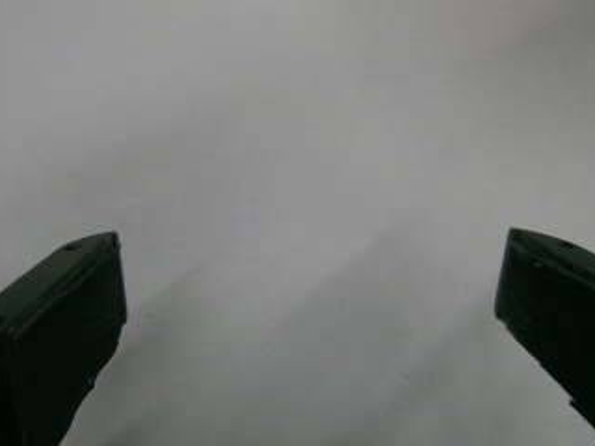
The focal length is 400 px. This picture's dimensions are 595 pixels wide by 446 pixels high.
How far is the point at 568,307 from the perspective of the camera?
2.93 inches

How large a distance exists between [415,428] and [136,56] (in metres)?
0.162

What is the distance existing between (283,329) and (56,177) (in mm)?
89

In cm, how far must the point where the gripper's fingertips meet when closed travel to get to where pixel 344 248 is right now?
1.9

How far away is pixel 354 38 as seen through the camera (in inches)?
7.03

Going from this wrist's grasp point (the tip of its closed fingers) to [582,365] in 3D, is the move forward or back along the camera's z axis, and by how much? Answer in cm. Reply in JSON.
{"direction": "back", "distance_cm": 4.0}

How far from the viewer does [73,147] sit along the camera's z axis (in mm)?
132

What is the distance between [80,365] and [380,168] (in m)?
0.112

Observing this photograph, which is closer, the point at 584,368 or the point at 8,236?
the point at 584,368

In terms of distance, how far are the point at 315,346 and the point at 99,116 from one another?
10.9 cm

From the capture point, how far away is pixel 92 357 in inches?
2.78

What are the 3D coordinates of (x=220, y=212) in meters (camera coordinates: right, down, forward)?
(-0.025, -0.003, 0.128)

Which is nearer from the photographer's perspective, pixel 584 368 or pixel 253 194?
pixel 584 368

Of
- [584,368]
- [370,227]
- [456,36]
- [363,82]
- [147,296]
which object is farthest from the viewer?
[456,36]

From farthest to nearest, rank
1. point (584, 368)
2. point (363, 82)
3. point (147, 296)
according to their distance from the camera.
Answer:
point (363, 82) → point (147, 296) → point (584, 368)

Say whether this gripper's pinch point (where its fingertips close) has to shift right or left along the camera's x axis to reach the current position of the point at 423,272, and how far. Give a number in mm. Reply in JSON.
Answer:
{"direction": "right", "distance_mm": 37}

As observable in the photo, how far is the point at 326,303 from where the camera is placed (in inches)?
4.64

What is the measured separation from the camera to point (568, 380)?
76 millimetres

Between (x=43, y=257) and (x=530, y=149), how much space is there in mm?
173

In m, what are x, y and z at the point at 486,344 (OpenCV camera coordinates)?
(0.053, 0.035, 0.118)

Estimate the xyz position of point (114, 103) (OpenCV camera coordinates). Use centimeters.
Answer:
(-6.8, -4.5, 14.4)

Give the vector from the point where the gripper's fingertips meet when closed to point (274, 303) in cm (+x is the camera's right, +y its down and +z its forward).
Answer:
(-0.9, 1.7, 0.3)

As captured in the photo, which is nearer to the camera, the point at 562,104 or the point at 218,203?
the point at 218,203

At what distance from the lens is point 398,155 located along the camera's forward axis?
0.488ft

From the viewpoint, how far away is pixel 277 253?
0.405ft

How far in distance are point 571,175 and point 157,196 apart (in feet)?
0.487

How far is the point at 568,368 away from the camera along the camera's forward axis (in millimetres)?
76
